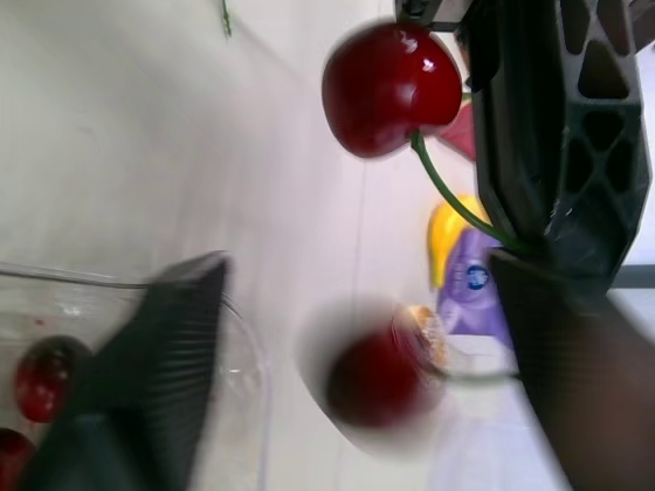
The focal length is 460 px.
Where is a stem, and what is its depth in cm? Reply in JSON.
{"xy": [510, 243], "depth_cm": 9.6}
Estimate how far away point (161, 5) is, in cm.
23.2
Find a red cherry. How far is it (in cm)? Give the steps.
Pixel: (391, 80)
Opposite edges: (327, 115), (448, 56)
Apparent size = sqrt((448 - 327)^2 + (115 - 56)^2) = 135 px
Physical size ≈ 3.1 cm
Depth = focal length * physical size / apparent size = 460 * 3.1 / 135 = 10.6 cm
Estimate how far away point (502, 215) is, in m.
0.098
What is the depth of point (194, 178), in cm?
24.1
